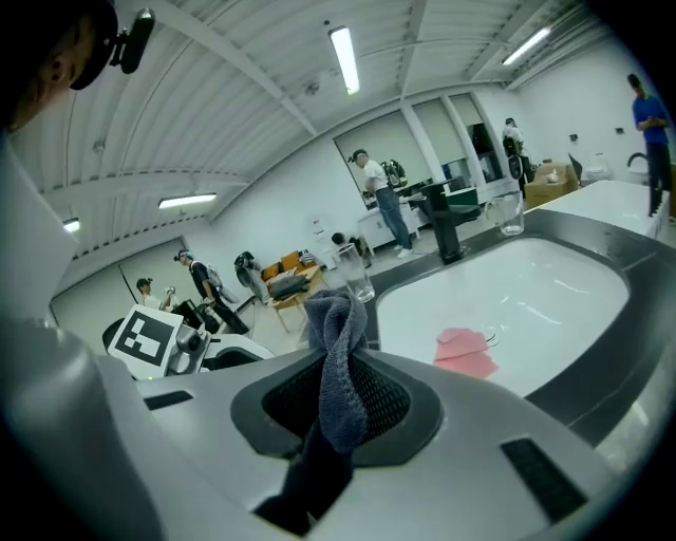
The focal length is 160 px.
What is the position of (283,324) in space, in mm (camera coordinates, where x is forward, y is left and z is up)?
(2079, 782, -766)

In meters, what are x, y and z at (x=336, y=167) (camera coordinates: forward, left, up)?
(3.025, 0.075, 2.160)

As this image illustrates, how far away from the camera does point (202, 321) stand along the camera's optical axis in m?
2.560

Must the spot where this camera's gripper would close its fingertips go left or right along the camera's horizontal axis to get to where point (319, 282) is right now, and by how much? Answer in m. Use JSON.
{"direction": "left", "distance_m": 0.294}

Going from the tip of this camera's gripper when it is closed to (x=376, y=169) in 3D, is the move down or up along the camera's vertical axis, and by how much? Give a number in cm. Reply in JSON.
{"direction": "up", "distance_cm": 145.4}

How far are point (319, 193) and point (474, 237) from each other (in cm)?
340.3

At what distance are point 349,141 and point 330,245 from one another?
7.532 feet

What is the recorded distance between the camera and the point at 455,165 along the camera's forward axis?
2.674 m

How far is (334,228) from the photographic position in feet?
11.554

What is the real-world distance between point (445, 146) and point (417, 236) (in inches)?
85.09

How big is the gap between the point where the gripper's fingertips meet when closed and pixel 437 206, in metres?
0.380

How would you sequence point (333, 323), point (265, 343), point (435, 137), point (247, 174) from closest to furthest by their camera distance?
point (333, 323) → point (265, 343) → point (435, 137) → point (247, 174)

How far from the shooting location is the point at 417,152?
2.696 meters

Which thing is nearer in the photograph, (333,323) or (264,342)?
(333,323)

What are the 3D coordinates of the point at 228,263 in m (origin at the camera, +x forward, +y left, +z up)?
(4.161, 3.294, 0.182)

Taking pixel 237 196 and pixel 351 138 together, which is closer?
pixel 351 138

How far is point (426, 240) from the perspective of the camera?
8.540ft

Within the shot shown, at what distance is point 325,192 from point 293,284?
239.2 centimetres

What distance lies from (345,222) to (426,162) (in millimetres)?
2170

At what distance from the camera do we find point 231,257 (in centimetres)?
425.7

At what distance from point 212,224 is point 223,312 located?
311.4 cm

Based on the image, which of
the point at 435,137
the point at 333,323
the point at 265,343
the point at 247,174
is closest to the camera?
the point at 333,323

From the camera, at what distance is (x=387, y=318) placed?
0.973 ft

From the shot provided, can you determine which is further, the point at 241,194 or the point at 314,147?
the point at 241,194

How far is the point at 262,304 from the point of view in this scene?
347.3cm

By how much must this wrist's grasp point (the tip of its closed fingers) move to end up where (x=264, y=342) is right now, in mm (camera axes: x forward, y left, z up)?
(1912, 1059, -982)

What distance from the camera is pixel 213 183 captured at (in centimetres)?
235.3
